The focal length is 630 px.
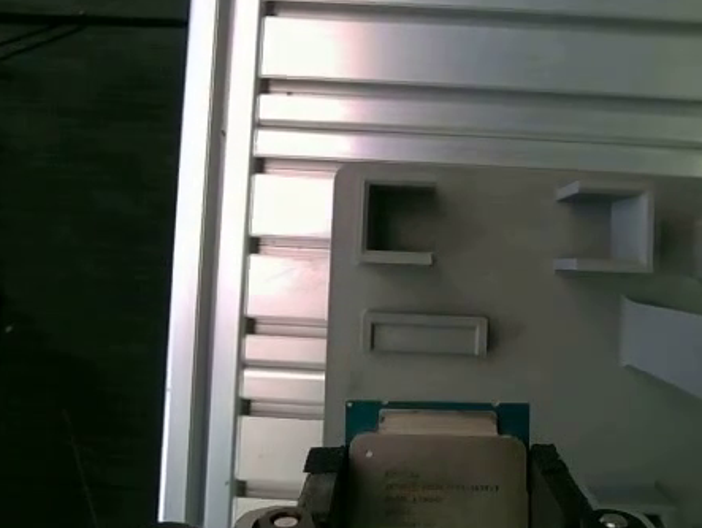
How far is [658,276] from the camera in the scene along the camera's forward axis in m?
0.294

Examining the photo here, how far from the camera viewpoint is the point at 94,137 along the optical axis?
121.6cm

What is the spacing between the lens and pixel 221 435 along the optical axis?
320 millimetres

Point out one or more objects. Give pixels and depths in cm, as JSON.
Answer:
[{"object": "cpu", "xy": [434, 505], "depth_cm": 15.0}]

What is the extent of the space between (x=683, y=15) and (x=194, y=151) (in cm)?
25.6

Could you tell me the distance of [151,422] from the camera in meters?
1.205

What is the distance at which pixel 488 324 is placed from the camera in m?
0.301

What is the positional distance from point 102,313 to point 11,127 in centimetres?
39.8

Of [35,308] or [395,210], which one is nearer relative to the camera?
[395,210]

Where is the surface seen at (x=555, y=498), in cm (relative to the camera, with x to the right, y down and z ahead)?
(4.1, 4.7, 12.6)

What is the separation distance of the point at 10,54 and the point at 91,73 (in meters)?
0.136

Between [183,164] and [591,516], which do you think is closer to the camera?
[591,516]

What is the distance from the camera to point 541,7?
303 mm

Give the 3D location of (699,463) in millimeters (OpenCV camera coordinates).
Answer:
(168, 96, 295)

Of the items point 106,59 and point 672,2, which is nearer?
point 672,2

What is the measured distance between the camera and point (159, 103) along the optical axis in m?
1.205

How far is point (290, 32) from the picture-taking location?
31.4 cm
